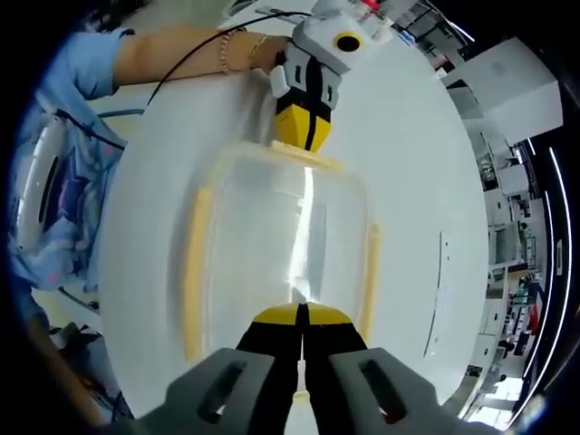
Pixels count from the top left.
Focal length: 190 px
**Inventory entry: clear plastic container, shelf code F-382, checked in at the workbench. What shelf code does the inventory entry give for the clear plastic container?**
The entry gives the shelf code F-382.

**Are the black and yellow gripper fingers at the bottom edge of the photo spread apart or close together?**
Close together.

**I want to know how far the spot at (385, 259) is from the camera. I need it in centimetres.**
26.5 centimetres

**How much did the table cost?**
The photo can't show that.

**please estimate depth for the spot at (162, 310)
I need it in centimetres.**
14.5 centimetres

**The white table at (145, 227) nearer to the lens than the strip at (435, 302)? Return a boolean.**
True

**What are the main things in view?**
Two grippers, a clear plastic item, pale yellow strips, a white table and a person's arm.

